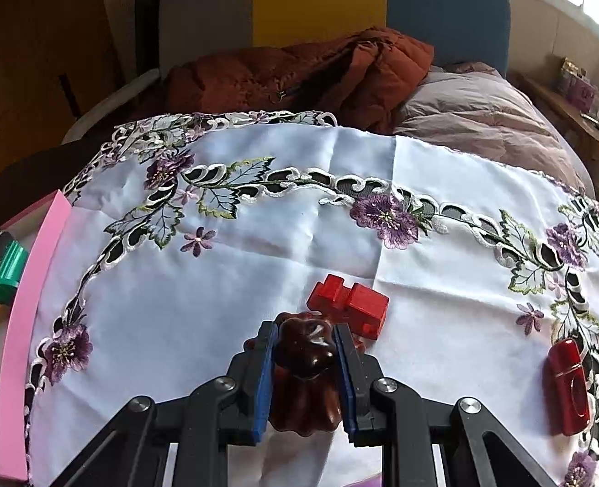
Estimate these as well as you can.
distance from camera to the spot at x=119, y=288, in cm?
18.0 cm.
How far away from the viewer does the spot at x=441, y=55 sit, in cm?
56.6 cm.
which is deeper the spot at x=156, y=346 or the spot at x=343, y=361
The spot at x=156, y=346.
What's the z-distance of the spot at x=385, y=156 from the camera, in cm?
26.8 cm.
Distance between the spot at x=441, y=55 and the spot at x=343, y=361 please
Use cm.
82.0 cm.
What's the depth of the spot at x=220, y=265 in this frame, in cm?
19.3 cm.
